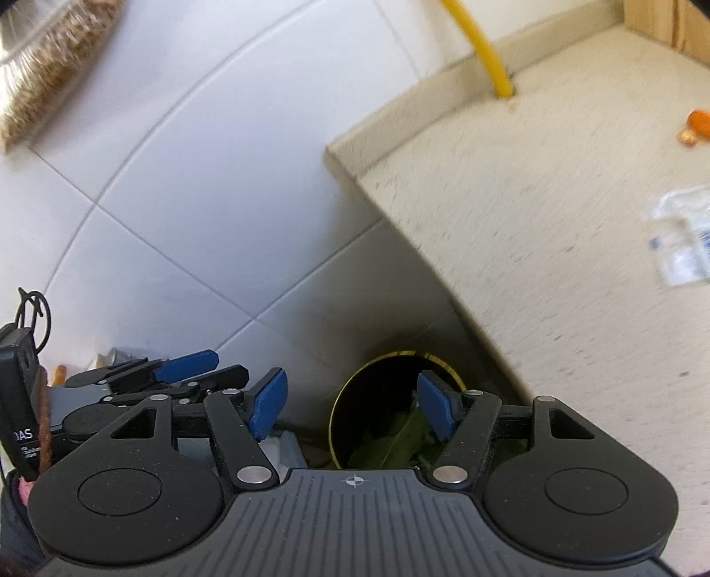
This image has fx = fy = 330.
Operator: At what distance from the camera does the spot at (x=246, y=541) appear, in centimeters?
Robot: The estimated depth of the spot at (x=246, y=541) from the camera is 3.8 cm.
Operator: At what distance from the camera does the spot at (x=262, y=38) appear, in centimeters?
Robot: The estimated depth of the spot at (x=262, y=38) from the camera is 21.0 cm.
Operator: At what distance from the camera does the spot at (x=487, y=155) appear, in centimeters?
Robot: The estimated depth of the spot at (x=487, y=155) from the camera is 24.2 cm.
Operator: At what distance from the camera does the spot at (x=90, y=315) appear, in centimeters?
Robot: The estimated depth of the spot at (x=90, y=315) from the camera is 31.6 cm.
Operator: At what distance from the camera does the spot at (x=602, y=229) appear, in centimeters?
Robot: The estimated depth of the spot at (x=602, y=229) from the camera is 16.1 cm.
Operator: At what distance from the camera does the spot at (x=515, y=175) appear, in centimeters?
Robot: The estimated depth of the spot at (x=515, y=175) from the camera is 21.7 cm.
